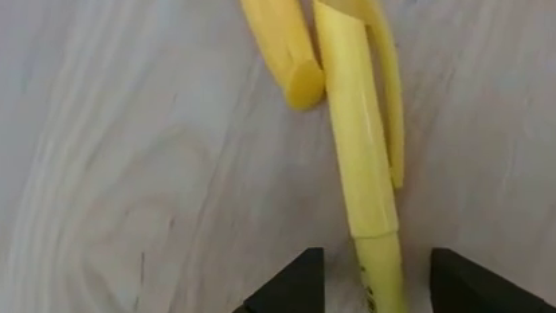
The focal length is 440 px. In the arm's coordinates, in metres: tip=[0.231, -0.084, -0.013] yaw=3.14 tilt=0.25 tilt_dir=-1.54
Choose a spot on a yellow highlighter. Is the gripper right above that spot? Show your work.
Yellow highlighter: pixel (270, 16)
Going straight down, the gripper lands at: (372, 262)
Offset right in the image ≈ -0.023 m
Offset up in the image ≈ 0.057 m
Image right, in the arm's axes = (cos(yaw), sin(yaw)) = (cos(3.14), sin(3.14)) = (-1.000, 0.002)
Image up, in the arm's axes = (-sin(yaw), cos(yaw)) = (-0.002, -1.000)
Move = offset right * image right + offset up * image up = -0.023 * (-1.000, 0.002) + 0.057 * (-0.002, -1.000) = (0.023, -0.057) m
New position = tip + move = (0.231, -0.084) + (0.023, -0.057) = (0.254, -0.141) m
Distance to move = sqrt(0.023^2 + (-0.057)^2) = 0.061 m
Lined up (within 0.02 m)? 0.061 >= 0.02, so no
